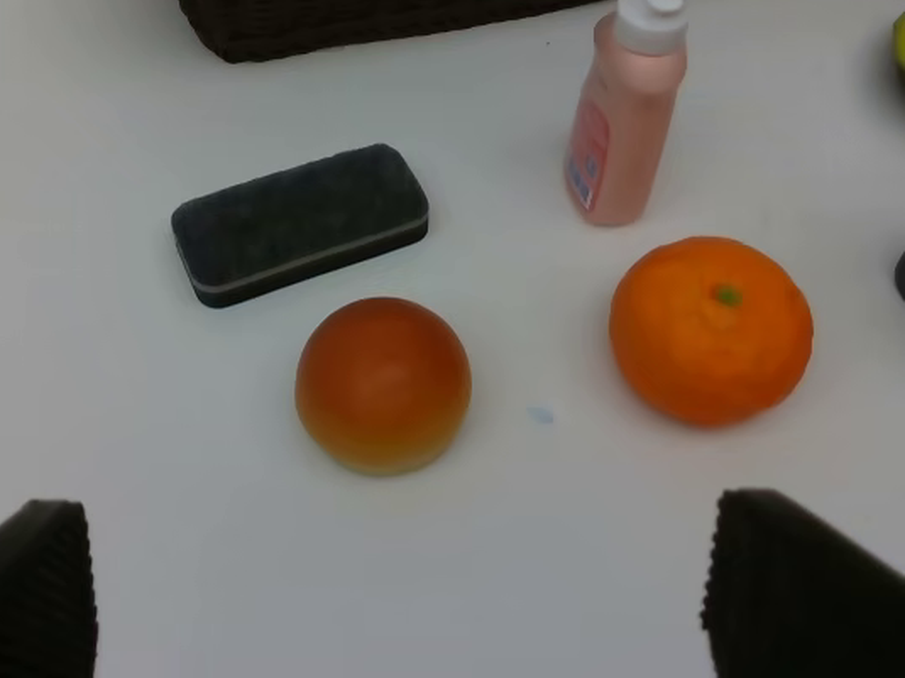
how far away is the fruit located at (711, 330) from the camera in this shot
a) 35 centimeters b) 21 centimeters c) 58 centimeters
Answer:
a
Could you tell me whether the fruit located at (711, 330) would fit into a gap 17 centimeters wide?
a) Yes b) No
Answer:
a
